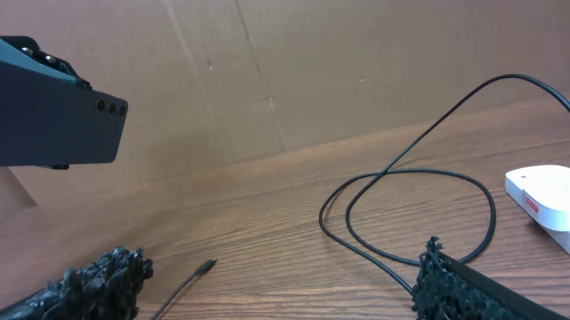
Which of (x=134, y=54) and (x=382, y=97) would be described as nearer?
(x=382, y=97)

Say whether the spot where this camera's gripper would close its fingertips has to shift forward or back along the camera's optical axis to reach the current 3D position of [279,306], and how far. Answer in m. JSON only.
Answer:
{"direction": "forward", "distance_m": 0.209}

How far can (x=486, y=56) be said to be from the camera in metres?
0.514

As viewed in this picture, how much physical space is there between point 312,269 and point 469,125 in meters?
0.393

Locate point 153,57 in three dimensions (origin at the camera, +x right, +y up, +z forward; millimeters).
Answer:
(-279, 220, 623)

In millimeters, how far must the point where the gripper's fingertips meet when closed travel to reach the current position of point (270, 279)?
268

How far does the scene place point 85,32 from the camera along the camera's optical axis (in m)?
0.625

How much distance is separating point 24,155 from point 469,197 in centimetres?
46.1

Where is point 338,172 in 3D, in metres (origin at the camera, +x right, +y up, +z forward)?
(0.099, -0.023, 0.510)

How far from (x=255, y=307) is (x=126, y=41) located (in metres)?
0.599

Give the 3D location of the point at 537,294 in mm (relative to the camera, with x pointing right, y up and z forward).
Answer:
(210, -112, 236)

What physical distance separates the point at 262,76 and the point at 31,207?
0.884 meters

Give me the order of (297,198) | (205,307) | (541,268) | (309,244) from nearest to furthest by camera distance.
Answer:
1. (541,268)
2. (205,307)
3. (309,244)
4. (297,198)

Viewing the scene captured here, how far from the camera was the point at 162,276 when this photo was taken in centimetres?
40.5

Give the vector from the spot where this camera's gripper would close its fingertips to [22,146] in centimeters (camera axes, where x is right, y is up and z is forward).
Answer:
(-21.0, 4.5, 13.6)

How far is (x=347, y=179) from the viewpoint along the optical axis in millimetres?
480

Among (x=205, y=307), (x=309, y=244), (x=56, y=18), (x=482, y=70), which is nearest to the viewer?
(x=205, y=307)

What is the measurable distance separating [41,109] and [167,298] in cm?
25.8

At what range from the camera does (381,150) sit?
0.527 meters

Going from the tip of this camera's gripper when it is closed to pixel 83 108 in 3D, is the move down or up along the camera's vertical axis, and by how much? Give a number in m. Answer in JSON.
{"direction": "up", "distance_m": 0.083}

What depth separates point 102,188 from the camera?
820mm

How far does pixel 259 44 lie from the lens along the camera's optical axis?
1.886 feet

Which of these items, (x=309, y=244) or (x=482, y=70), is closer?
(x=309, y=244)

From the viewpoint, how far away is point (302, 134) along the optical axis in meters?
0.641

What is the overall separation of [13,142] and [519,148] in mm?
580

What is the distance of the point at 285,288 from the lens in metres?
0.321

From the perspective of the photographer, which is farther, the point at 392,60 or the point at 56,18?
the point at 56,18
